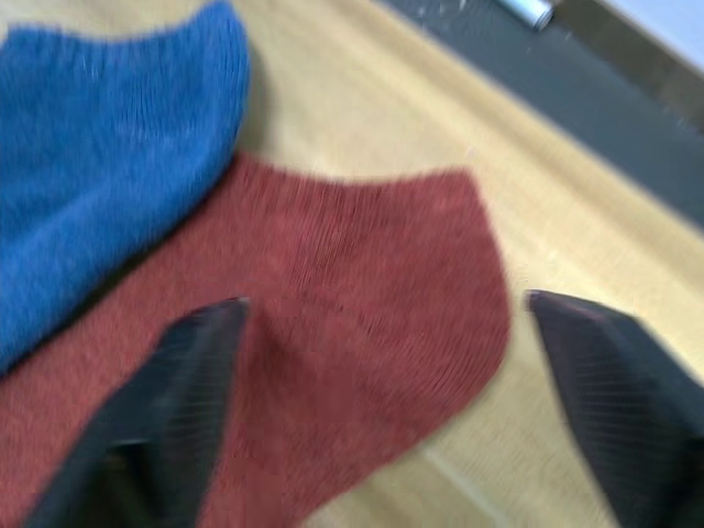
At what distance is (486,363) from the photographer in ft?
0.36

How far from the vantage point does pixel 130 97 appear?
0.12 metres

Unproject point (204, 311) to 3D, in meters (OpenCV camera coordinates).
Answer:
(-0.030, 0.010, 0.086)

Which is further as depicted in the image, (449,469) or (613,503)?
(449,469)

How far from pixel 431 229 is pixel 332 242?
2.8 centimetres

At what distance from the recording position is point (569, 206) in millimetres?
130

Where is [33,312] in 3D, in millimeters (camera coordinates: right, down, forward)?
(-76, 12, 101)

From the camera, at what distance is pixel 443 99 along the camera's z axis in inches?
5.47

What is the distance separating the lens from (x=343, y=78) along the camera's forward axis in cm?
14.1

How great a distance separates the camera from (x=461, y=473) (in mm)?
109

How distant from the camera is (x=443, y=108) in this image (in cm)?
13.8

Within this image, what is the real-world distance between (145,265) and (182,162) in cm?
3.0

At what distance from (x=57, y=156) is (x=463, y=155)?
0.12 m

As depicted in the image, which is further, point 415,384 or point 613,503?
point 415,384

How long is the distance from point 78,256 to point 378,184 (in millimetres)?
80

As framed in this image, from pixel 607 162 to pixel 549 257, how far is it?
0.05 meters

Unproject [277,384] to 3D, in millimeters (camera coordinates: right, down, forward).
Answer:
(-18, 31, 108)

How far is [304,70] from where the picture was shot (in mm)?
141

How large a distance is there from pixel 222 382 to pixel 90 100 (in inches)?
3.74

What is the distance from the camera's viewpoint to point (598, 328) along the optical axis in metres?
0.07

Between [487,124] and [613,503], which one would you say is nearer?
[613,503]
